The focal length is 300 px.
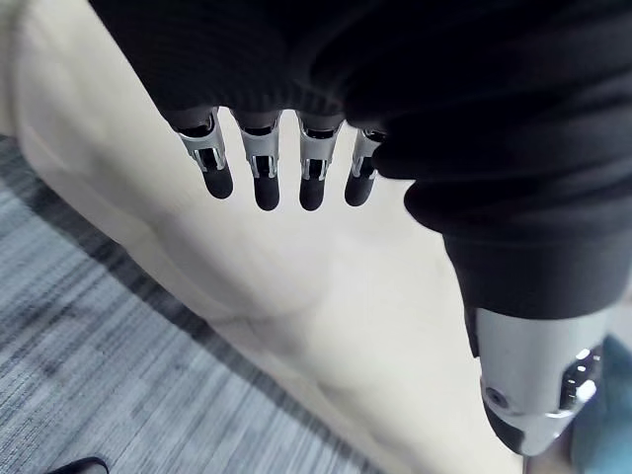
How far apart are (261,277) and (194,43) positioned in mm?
262

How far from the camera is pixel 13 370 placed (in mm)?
425

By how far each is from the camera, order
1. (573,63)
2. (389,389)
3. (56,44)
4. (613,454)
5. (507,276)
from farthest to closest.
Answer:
(613,454), (389,389), (56,44), (507,276), (573,63)

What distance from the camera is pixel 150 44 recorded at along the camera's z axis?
2.45 inches

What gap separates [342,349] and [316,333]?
0.04m

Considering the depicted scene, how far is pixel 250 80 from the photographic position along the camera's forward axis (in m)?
0.07

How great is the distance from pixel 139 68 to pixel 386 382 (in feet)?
1.28

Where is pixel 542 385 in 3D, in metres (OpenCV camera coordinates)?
(0.056, 0.035, 0.076)

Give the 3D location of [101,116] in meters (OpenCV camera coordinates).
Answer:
(-0.184, -0.107, 0.246)

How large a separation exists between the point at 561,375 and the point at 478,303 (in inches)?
1.08

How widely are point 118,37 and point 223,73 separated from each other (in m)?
0.02

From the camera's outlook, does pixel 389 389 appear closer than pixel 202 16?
No

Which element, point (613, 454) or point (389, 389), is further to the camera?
point (613, 454)

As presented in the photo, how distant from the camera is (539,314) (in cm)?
6.3

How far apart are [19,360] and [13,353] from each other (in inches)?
0.56

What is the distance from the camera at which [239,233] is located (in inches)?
11.24

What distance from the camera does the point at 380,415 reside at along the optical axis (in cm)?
40.7

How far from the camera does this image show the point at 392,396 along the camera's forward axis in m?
0.39

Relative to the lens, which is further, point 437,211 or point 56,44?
point 56,44

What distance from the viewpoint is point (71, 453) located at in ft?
1.48

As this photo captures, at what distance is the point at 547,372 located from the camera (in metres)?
0.07

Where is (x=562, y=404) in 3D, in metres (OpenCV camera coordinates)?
(0.063, 0.042, 0.079)

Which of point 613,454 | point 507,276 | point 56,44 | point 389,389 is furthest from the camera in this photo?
point 613,454
